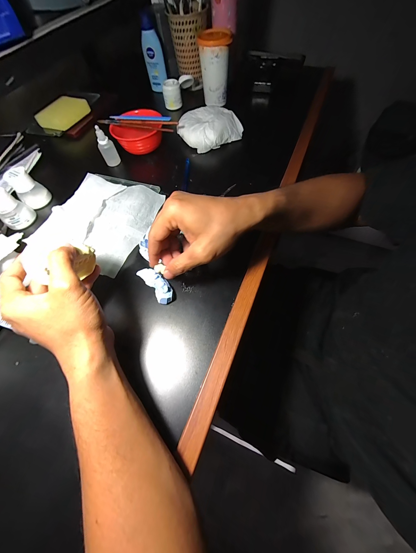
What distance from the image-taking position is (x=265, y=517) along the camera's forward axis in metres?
0.760

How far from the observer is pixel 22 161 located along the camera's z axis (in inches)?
18.16

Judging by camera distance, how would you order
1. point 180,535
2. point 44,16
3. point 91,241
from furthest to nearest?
1. point 44,16
2. point 91,241
3. point 180,535

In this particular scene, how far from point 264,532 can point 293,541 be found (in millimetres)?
91

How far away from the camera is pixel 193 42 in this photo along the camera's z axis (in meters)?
0.496

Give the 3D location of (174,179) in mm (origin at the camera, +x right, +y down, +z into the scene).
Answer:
(-67, -195, 424)

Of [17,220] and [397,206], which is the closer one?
[397,206]

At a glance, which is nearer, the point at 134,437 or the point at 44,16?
the point at 134,437

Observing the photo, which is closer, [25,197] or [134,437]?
[134,437]

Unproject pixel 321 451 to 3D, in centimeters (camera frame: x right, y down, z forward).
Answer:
(21.4, 32.9, 42.2)

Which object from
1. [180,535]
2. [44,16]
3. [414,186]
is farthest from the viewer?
[44,16]

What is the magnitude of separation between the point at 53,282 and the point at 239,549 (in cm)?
97.9

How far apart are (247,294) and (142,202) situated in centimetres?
24.7

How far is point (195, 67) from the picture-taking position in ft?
1.770

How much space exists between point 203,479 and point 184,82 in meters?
1.272

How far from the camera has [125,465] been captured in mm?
176

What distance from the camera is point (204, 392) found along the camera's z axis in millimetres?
252

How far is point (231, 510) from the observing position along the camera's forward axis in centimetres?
76.3

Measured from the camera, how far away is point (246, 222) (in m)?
0.242

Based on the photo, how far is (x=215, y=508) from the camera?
0.758 m

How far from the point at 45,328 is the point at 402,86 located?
1254 mm

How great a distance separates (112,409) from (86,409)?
20 mm

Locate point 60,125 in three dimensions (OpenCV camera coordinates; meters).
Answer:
(-0.351, -0.360, 0.497)
